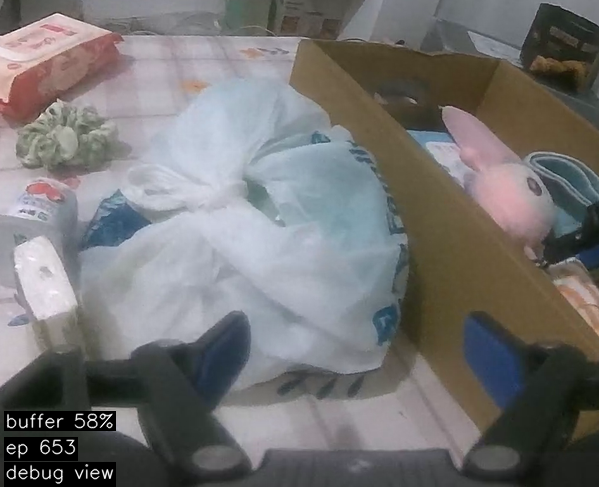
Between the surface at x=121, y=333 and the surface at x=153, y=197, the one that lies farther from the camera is the surface at x=153, y=197.
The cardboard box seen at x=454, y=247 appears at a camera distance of ten inches.
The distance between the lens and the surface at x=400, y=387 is eleven inches.
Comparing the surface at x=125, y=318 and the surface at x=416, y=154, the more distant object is the surface at x=416, y=154.
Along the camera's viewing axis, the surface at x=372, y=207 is ten inches out.
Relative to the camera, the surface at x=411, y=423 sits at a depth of eleven inches.
